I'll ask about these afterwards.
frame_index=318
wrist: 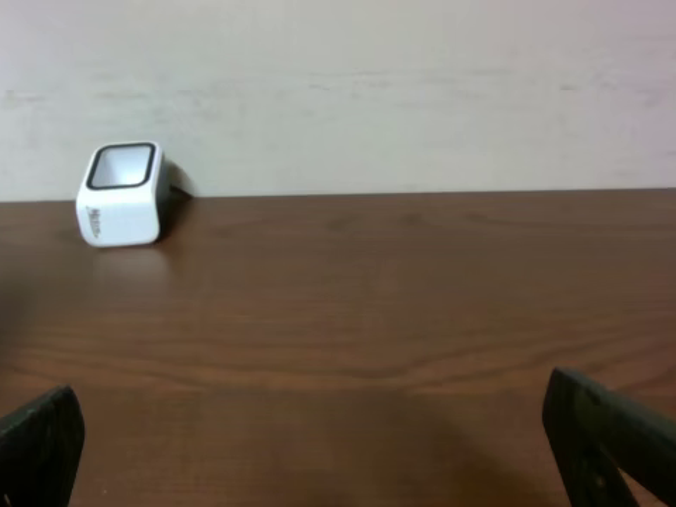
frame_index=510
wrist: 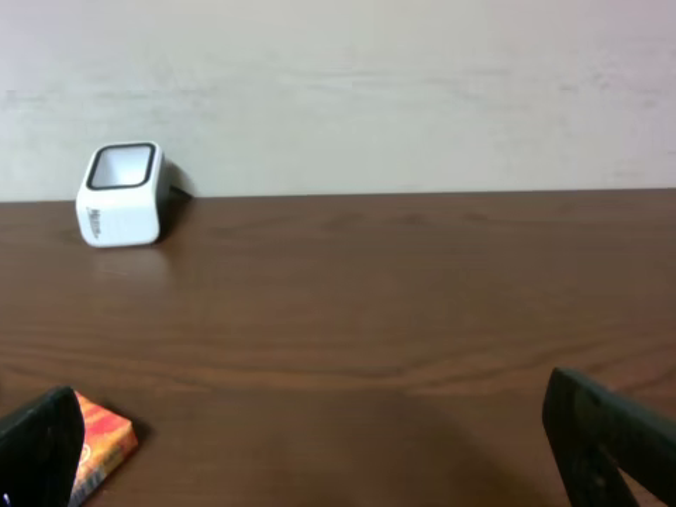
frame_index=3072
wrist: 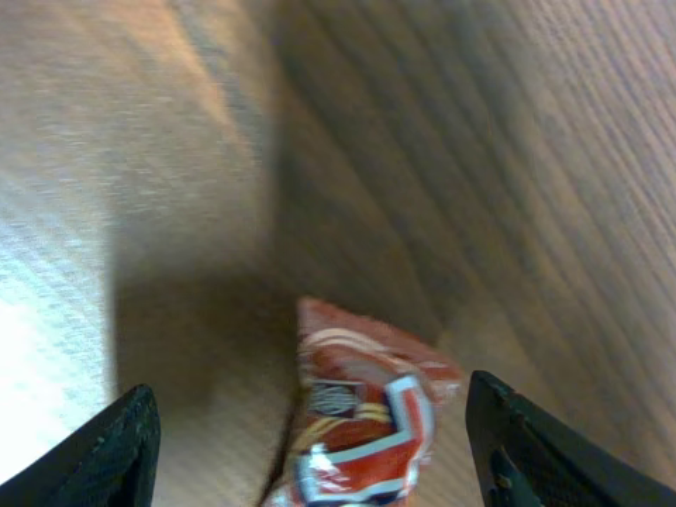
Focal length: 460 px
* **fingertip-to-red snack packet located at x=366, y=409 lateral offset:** Right by 15 mm.
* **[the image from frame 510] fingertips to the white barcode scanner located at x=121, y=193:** 443 mm.
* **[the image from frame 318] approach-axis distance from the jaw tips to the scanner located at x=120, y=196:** 388 mm.
